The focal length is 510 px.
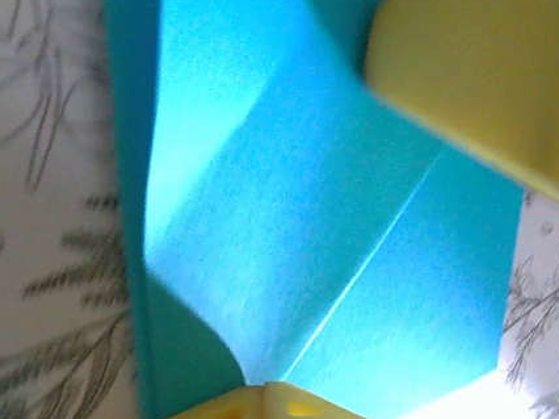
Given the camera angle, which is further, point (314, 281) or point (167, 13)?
point (314, 281)

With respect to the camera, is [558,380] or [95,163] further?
[558,380]

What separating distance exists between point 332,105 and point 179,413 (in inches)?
2.24

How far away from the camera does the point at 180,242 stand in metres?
0.07

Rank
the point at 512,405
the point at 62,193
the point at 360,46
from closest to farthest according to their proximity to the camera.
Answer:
1. the point at 62,193
2. the point at 360,46
3. the point at 512,405

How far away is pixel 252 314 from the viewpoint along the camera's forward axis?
0.09 metres

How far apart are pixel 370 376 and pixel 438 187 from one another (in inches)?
1.68

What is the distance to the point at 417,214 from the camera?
0.344 ft

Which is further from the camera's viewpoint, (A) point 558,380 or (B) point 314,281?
(A) point 558,380

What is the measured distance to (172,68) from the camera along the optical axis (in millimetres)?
68

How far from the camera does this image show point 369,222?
0.10 meters

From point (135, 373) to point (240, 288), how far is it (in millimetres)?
21

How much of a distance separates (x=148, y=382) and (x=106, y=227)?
0.087ft

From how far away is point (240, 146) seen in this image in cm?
7.8

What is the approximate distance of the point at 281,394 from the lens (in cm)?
8.5

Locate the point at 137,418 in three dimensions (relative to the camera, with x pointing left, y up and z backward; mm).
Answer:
(23, -33, -79)

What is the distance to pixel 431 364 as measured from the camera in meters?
0.12

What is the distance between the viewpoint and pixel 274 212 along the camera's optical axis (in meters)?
0.08

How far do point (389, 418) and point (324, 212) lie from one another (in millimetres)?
58

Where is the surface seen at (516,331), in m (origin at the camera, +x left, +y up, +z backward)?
(-0.065, -0.033, -0.141)

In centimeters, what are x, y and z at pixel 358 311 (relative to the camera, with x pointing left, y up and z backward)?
(-1.6, -2.0, -10.2)

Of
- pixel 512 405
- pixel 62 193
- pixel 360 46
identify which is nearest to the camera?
pixel 62 193
